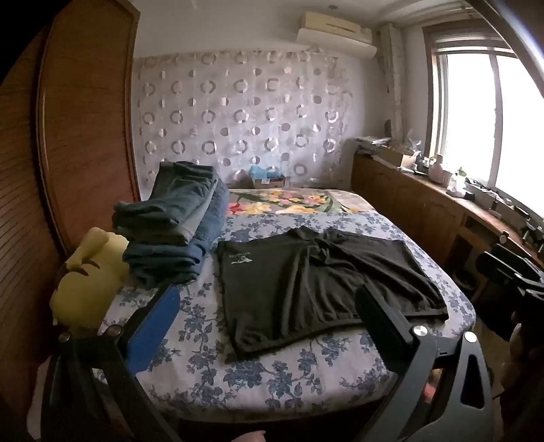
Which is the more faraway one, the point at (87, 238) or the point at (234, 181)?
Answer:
the point at (234, 181)
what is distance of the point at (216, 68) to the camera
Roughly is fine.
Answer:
5 feet
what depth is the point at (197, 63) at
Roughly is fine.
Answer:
5 feet
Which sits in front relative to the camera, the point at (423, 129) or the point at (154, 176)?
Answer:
the point at (423, 129)
